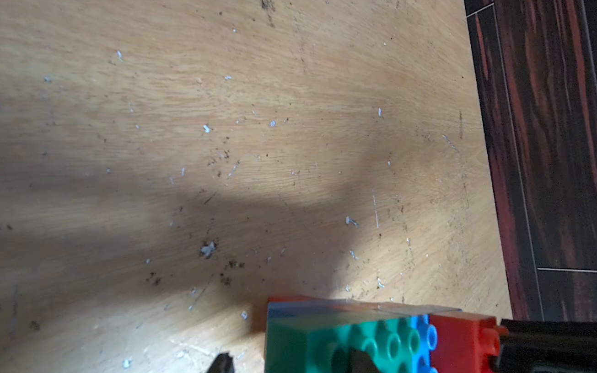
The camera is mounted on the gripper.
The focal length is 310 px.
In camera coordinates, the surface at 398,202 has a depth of 11.7 in.
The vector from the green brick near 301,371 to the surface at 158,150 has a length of 4.1 in.
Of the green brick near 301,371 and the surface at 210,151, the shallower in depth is the green brick near 301,371.
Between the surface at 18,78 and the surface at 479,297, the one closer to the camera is the surface at 18,78.
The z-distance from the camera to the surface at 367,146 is 10.5 in.
